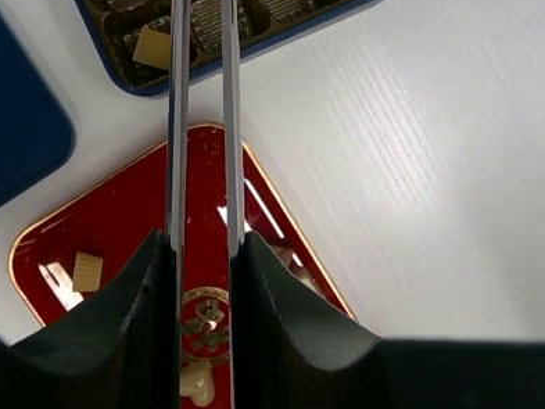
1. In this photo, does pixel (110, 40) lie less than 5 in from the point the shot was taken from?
No.
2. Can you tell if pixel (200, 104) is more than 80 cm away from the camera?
No.
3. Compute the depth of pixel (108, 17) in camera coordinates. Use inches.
About 11.0 in.
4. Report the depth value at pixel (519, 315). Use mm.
It's roughly 390 mm from the lens.
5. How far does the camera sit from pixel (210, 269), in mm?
Maybe 354 mm.
